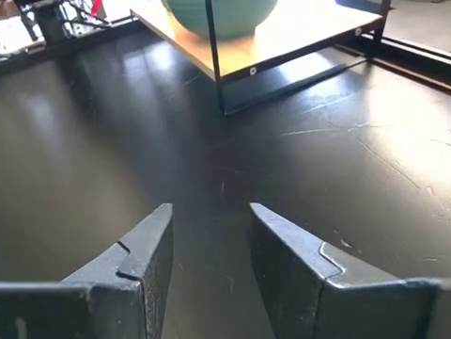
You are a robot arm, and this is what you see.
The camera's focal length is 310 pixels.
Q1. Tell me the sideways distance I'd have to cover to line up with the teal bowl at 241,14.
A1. The lateral move that lines the hand up with the teal bowl at 241,14 is 0.044 meters to the right.

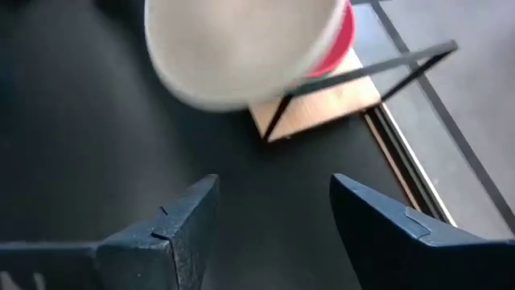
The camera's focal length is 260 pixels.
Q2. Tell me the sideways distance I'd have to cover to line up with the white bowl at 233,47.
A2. The lateral move that lines the hand up with the white bowl at 233,47 is 0.031 meters to the left.

